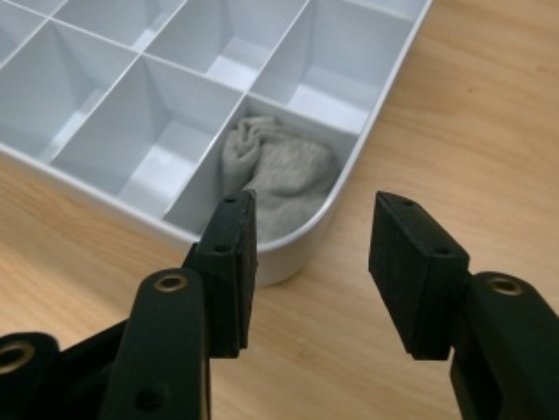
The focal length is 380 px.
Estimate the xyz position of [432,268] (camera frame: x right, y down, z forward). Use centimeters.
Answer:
(3.0, 1.1, 7.3)

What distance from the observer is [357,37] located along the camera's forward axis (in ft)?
0.743

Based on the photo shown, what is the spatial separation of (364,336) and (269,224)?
0.238 feet

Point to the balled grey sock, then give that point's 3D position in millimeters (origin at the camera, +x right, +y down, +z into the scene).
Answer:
[282, 175], at (1, -17, 184)

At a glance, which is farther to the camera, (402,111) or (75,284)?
(402,111)

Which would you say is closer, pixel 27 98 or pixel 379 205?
pixel 379 205

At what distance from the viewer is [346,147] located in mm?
183

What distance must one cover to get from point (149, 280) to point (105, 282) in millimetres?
152

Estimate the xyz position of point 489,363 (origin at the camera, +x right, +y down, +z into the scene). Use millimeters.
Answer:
(34, 25, 60)

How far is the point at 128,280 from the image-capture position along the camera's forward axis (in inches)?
8.01

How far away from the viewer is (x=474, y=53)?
262 mm

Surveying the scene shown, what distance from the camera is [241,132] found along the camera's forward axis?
0.615 ft

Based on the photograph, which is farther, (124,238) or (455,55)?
(455,55)

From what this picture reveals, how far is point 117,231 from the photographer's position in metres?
0.215

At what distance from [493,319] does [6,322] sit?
227 mm

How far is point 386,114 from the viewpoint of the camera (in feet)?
0.797

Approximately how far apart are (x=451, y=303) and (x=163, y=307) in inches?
2.17

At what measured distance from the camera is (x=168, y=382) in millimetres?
50
